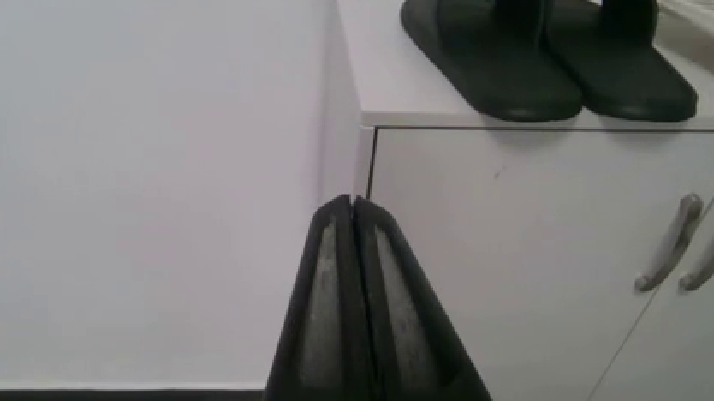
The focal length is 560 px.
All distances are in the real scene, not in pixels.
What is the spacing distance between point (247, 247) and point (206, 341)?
0.205 m

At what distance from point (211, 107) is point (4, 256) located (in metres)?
0.353

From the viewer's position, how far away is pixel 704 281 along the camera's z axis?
0.432 meters

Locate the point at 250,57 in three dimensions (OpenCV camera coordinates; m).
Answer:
(-0.109, -0.143, 0.564)

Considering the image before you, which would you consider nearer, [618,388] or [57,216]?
[618,388]

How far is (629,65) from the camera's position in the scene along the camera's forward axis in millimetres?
362

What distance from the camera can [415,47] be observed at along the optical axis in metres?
0.396

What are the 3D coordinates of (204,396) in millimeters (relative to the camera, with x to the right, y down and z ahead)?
(-255, 325, 886)

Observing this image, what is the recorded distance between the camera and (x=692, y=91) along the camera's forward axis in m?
0.344

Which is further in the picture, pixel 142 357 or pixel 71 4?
pixel 142 357

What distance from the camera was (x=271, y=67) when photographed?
572 mm

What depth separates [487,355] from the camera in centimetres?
46.8

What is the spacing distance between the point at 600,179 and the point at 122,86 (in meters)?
0.452

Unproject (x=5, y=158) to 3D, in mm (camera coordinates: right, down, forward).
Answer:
(-393, -48, 590)

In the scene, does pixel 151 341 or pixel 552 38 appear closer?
pixel 552 38

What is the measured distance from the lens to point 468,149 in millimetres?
334

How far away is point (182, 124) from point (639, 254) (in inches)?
17.61

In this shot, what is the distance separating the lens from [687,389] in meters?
0.539

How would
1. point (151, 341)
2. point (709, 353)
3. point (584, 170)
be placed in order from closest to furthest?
point (584, 170) → point (709, 353) → point (151, 341)

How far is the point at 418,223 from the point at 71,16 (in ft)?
1.292

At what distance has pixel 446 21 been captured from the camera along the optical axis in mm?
390

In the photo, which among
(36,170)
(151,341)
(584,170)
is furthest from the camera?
(151,341)

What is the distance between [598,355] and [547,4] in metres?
0.292
